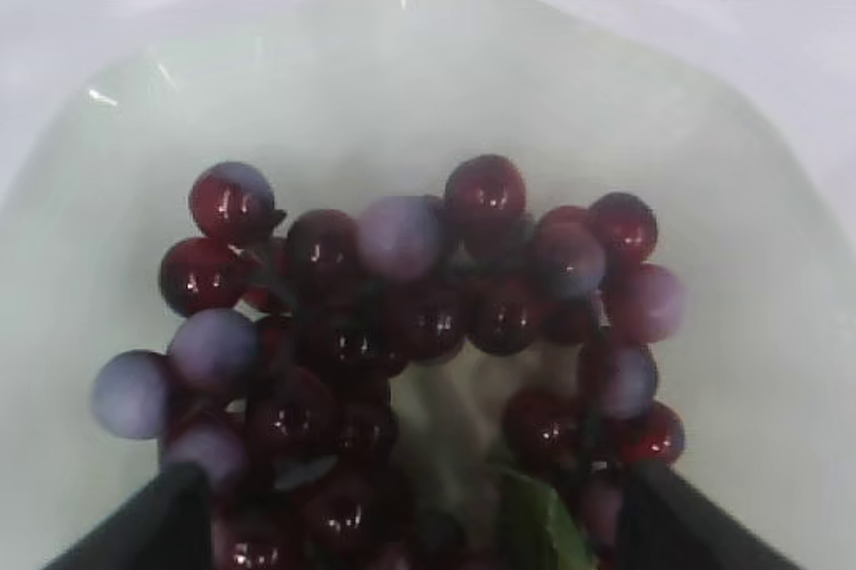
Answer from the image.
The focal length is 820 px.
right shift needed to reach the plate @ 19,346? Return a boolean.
false
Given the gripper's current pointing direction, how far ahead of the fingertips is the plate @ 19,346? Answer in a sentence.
The plate @ 19,346 is 9.2 centimeters ahead.
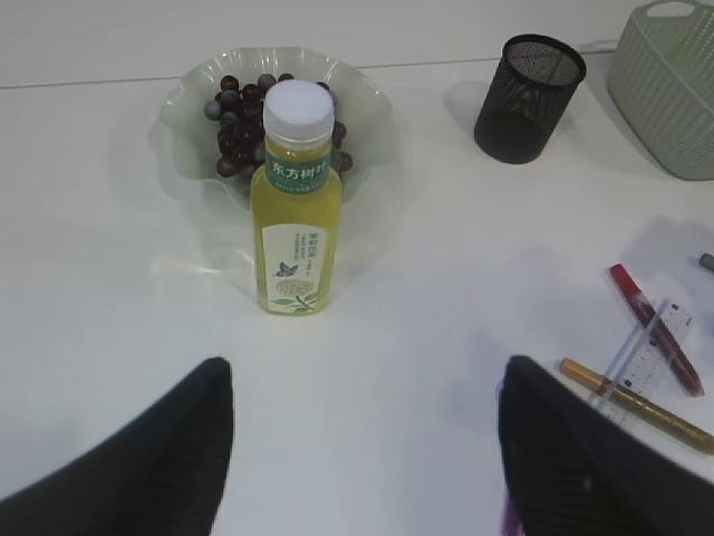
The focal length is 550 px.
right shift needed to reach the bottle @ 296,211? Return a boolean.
false
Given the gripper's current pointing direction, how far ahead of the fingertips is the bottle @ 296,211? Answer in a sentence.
The bottle @ 296,211 is 23.5 centimeters ahead.
